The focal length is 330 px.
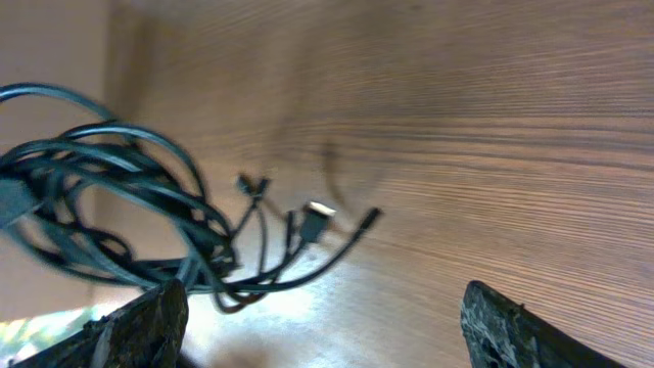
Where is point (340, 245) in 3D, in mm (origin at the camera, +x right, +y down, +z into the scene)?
(16, 60, 316)

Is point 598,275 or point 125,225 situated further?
point 125,225

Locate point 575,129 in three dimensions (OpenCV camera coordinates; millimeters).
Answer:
(152, -32, 198)

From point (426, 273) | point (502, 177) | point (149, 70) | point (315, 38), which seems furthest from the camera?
point (149, 70)

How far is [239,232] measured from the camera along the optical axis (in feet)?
1.40

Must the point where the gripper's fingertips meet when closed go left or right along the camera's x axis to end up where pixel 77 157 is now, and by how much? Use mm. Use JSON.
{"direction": "left", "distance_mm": 119}

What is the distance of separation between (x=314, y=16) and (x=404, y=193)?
0.706 ft

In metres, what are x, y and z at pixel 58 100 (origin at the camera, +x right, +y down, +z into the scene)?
(-0.649, -0.200, 0.802)

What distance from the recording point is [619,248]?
18.3 centimetres

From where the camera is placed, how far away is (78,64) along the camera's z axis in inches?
32.35

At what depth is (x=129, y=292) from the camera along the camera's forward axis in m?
0.68

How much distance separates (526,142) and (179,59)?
21.63 inches

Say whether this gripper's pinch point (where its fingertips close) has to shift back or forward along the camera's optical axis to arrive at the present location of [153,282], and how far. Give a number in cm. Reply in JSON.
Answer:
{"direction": "forward", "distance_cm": 9.5}

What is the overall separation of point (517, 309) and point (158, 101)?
67.4 centimetres

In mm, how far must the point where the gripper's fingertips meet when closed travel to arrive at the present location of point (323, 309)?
249

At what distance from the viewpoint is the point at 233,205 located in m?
0.44

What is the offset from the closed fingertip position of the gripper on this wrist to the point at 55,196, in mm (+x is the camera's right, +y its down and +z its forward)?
(-135, -28, 71)

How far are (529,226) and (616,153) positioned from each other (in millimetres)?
61

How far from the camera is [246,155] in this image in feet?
1.39

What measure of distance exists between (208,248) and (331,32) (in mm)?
252

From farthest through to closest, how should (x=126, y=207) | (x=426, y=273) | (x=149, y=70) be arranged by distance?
1. (x=126, y=207)
2. (x=149, y=70)
3. (x=426, y=273)

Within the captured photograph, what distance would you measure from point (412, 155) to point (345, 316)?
0.16 meters

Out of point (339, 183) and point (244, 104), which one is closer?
point (339, 183)

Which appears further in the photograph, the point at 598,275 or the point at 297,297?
the point at 297,297

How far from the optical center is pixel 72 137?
15.7cm

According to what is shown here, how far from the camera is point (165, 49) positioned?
0.61 meters

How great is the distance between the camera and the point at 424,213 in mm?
261
